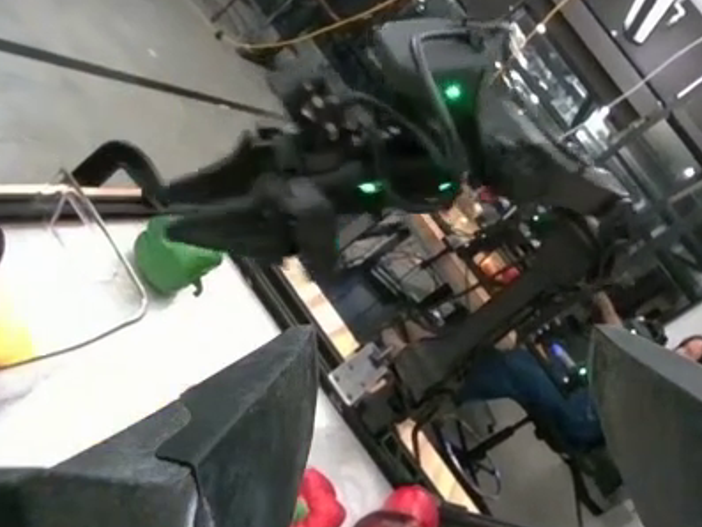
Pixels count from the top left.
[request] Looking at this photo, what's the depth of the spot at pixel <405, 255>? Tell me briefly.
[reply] 305.3 centimeters, roughly.
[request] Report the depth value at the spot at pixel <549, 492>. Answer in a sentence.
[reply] It's roughly 331.0 centimeters from the lens.
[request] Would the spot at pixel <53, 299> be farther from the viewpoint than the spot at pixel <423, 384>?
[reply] no
